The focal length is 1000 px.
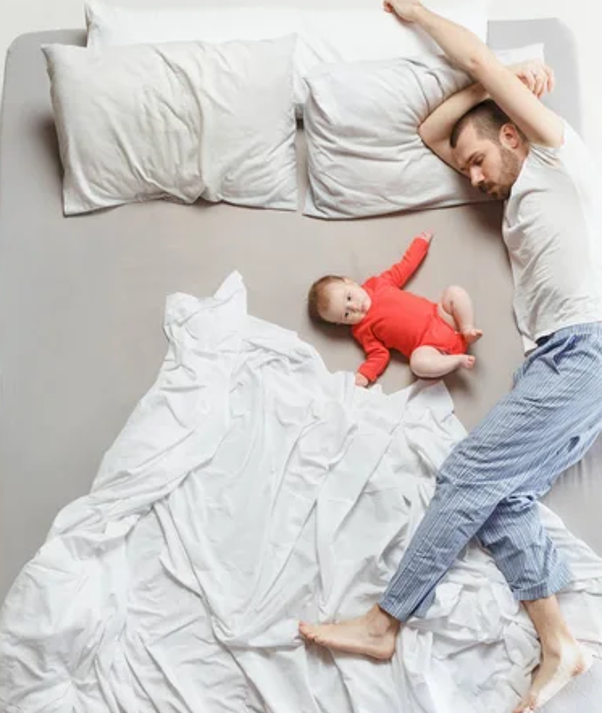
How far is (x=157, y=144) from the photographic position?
2011 millimetres

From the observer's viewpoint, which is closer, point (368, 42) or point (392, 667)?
point (392, 667)

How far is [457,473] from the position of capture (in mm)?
1821

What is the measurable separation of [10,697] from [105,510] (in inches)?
14.1

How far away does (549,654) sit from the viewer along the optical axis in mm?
1730

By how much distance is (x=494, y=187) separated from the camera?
2.01 metres

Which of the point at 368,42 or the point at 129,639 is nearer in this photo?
the point at 129,639

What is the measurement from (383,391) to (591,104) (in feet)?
3.14

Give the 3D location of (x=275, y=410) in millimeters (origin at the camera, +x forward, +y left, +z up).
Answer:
(1910, 49, -104)

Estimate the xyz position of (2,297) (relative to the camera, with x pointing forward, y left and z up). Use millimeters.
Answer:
(1988, 591, 116)

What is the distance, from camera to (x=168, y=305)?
1987 mm

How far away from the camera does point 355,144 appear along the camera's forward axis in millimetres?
2053

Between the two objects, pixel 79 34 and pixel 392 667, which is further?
pixel 79 34

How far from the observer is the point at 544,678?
5.64 ft

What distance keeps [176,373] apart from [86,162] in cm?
47

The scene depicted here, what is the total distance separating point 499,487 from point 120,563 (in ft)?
2.31

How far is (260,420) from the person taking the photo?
189 centimetres

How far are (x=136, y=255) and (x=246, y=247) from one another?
22 centimetres

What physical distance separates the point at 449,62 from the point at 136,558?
1.17 meters

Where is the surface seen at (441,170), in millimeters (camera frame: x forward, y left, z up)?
(2063, -288, 382)

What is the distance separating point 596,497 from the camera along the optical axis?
1890 mm
